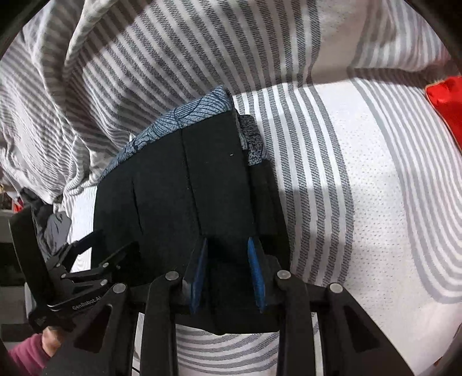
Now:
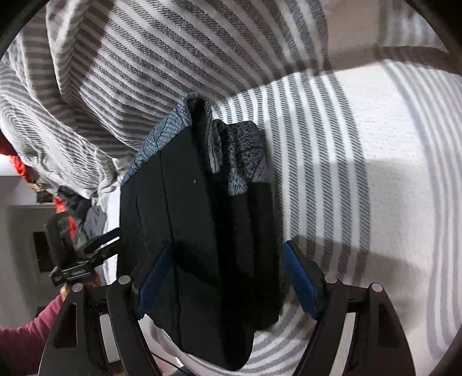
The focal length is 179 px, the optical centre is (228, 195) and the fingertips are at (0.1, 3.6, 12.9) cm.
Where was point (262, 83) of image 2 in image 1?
[254, 89]
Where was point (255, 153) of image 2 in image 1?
[258, 138]
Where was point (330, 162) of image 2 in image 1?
[317, 161]
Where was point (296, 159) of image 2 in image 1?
[287, 154]
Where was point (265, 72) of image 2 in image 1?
[260, 79]
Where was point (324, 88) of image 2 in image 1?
[307, 98]
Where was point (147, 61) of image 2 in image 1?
[171, 49]
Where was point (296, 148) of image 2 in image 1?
[287, 146]
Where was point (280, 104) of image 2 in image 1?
[270, 107]
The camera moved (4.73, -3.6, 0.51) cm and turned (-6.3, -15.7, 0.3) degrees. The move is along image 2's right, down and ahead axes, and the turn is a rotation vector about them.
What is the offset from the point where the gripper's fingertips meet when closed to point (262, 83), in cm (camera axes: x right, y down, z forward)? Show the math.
In image 1: (254, 89)
Lens distortion: noticeable, but triangulation still works here
Without the rotation = (254, 89) rotated by (6.3, 15.7, -0.3) degrees = (311, 49)
Disparity in x = 311 - 262 = 49 px
Pixels from centre = 311 - 228 = 83 px
Depth = (focal length · move right - pixels from centre · move ahead) / disparity = (179 · 4.73 - 83 · 0.51) / 49 = (846.67 - 42.33) / 49 = 804.34 / 49 = 16.4 cm
Right of the camera ≈ 3.7 cm
Down from the camera ≈ -12.1 cm
Offset = (right, down, depth) - fingertips = (3.7, -12.1, 16.4) - (0.1, 3.6, 12.9) = (3.6, -15.7, 3.5) cm
Would the fingertips close on that exact spot? no
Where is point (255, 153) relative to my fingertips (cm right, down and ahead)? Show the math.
In image 1: (258, 138)
Lens distortion: small
Without the rotation = (258, 138) rotated by (6.3, 15.7, -0.3) degrees = (315, 108)
Disparity in x = 315 - 255 = 60 px
Pixels from centre = 315 - 228 = 87 px
Depth = (focal length · move right - pixels from centre · move ahead) / disparity = (179 · 4.73 - 87 · 0.51) / 60 = (846.67 - 44.37) / 60 = 802.3 / 60 = 13.4 cm
Right of the camera = (x - centre x) · depth / focal length = (255 - 228) · 13.4 / 179 = 2.0 cm
Down from the camera = (y - centre y) · depth / focal length = (153 - 195) · 13.4 / 179 = -3.1 cm
Offset = (right, down, depth) - fingertips = (2.0, -3.1, 13.4) - (0.1, 3.6, 12.9) = (1.9, -6.7, 0.5) cm
Would the fingertips close on that exact spot? no
